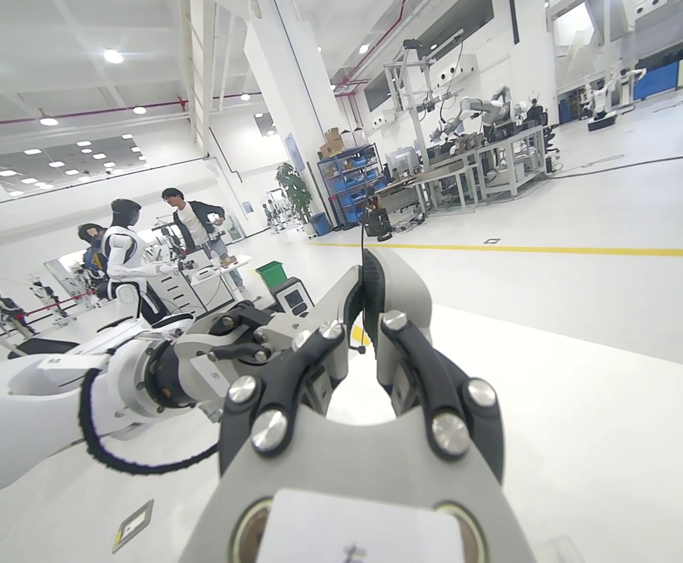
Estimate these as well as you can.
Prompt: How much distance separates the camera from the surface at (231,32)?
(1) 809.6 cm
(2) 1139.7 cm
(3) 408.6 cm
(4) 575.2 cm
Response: (3) 408.6 cm

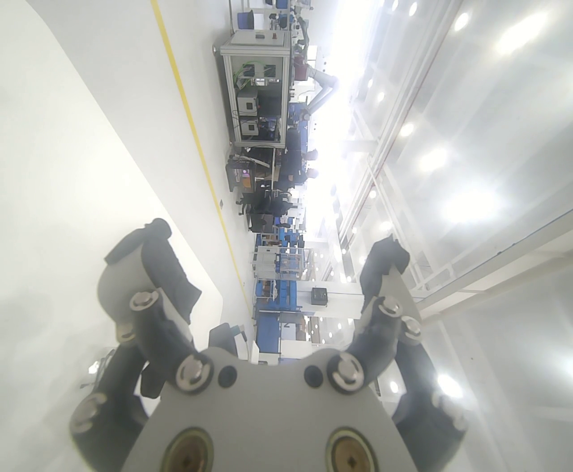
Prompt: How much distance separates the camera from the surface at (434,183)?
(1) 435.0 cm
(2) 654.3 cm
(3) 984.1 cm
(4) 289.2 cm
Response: (1) 435.0 cm

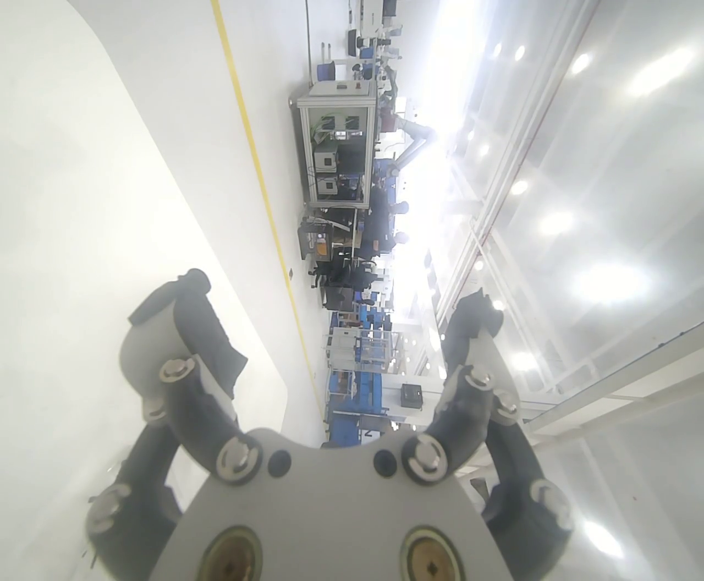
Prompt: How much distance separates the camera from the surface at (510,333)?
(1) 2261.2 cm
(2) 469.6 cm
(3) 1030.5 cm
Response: (2) 469.6 cm

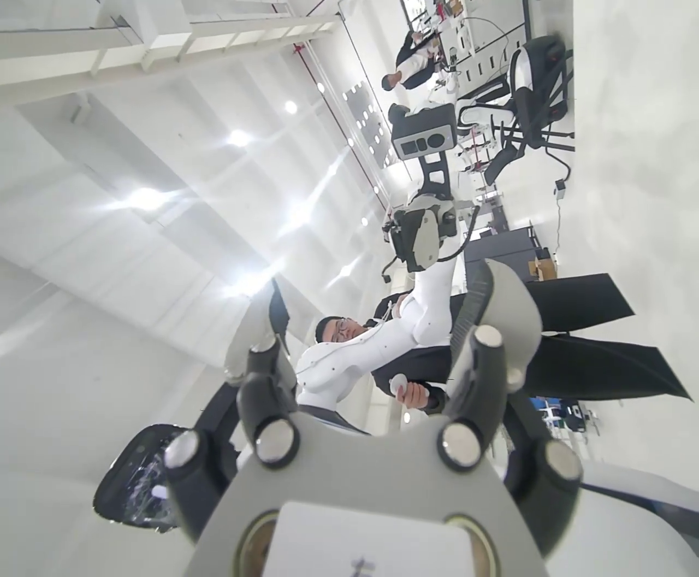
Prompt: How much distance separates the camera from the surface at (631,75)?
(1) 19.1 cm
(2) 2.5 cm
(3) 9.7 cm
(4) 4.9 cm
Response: (1) 19.1 cm

